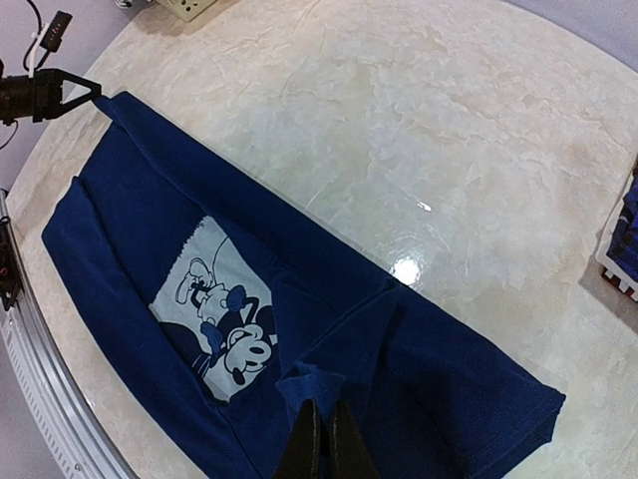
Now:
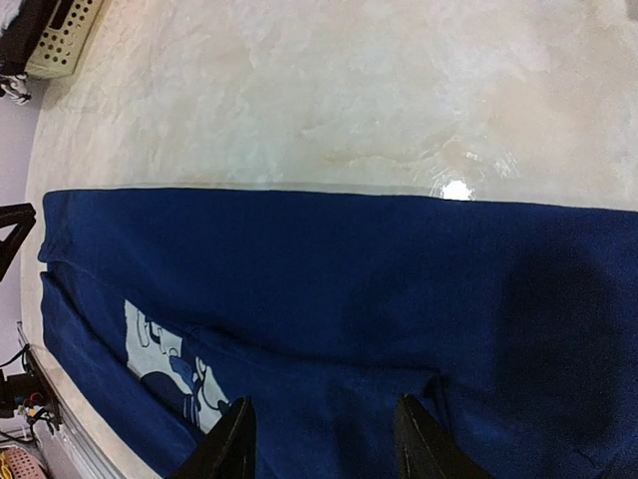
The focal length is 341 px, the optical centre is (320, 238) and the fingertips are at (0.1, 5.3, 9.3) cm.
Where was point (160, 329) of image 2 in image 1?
[206, 300]
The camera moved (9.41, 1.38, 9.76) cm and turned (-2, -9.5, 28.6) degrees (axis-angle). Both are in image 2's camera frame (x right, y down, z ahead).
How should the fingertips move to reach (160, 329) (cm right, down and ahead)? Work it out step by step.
In image 1: (206, 300)
Lens distortion: too large to triangulate
Estimated depth ≈ 21.7 cm
Right of the camera ≈ -11.3 cm
Down from the camera ≈ 6.5 cm
From the fingertips = (right, down, depth) - fingertips = (-11.3, 6.5, 21.7) - (0.1, 5.3, 9.3) = (-11.4, 1.2, 12.4) cm
Between the fingers? no
